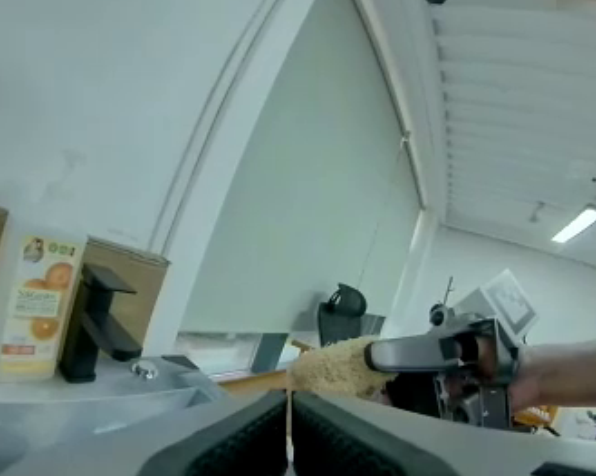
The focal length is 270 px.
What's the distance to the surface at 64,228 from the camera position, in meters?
It's roughly 0.277m from the lens.
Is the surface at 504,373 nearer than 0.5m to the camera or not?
Yes
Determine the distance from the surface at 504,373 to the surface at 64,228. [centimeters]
50.0cm or so.
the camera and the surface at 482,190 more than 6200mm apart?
No
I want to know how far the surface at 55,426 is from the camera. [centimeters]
23.6cm from the camera.
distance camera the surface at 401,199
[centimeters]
Estimated at 286.2cm.
